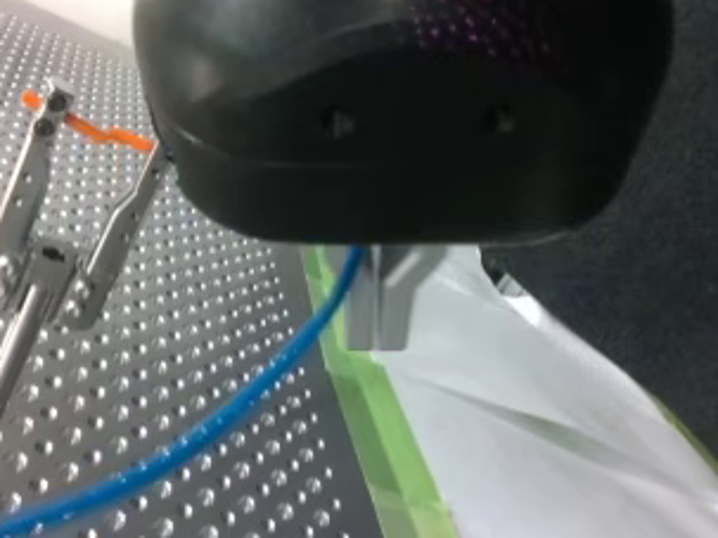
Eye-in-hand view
Q1. Depth reading at the point at (x=392, y=463)? A rough figure will do.
A1. 40 cm.

Q2. Could you tell me how far apart the point at (x=124, y=292) and the point at (x=242, y=361) really are? A rough figure will do.
A2. 8 cm.

Q3. How far from the camera would you say the point at (x=242, y=361) is? A rough figure will do.
A3. 41 cm.

